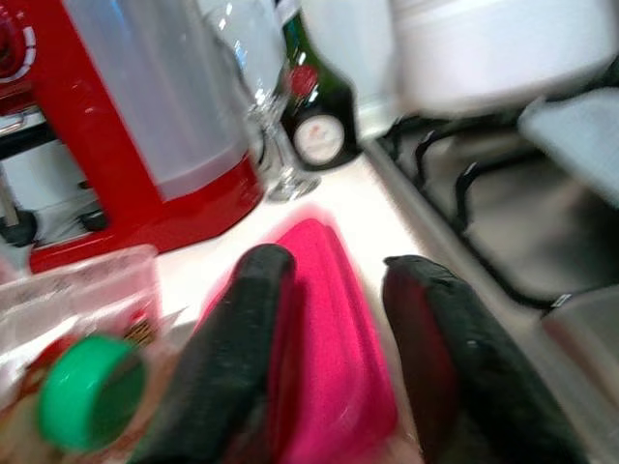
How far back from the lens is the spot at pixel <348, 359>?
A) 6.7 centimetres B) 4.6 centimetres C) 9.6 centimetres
C) 9.6 centimetres
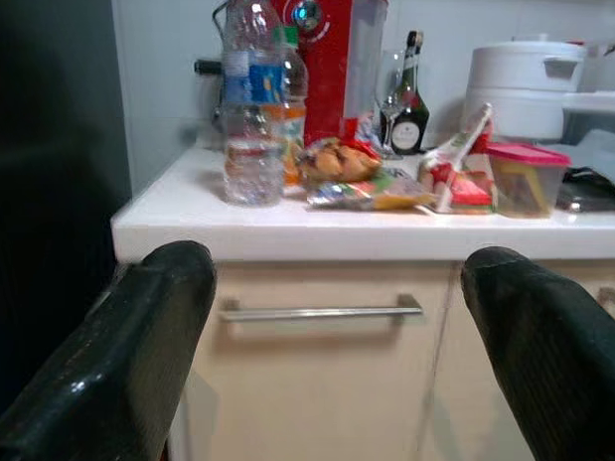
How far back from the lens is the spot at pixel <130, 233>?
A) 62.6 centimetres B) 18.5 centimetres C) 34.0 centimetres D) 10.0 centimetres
C) 34.0 centimetres
